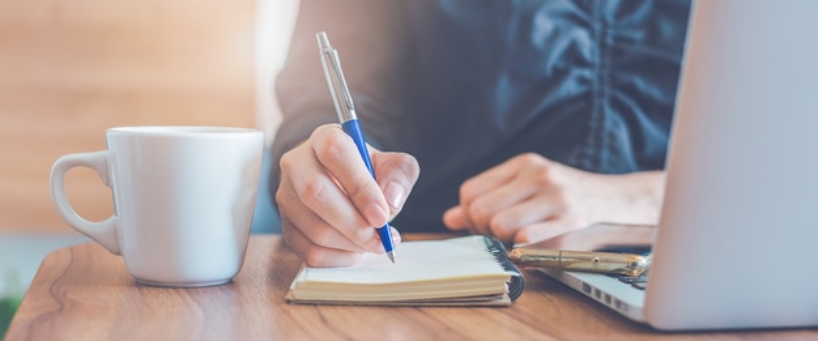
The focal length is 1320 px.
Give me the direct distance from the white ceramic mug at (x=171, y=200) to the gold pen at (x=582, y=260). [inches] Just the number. 9.2
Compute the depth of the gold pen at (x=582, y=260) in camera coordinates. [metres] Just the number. 0.752
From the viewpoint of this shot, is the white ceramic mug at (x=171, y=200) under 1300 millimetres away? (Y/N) Y.
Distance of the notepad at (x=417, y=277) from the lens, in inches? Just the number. 27.9
